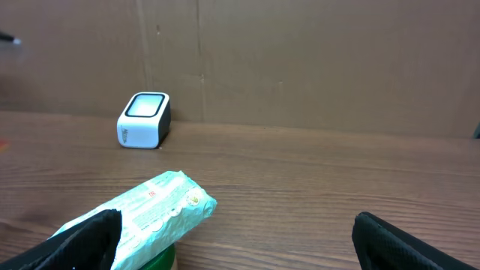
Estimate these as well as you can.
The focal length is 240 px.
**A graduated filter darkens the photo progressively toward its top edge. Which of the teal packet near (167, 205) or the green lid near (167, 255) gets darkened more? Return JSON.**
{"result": "the teal packet"}

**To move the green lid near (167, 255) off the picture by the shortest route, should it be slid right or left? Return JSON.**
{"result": "left"}

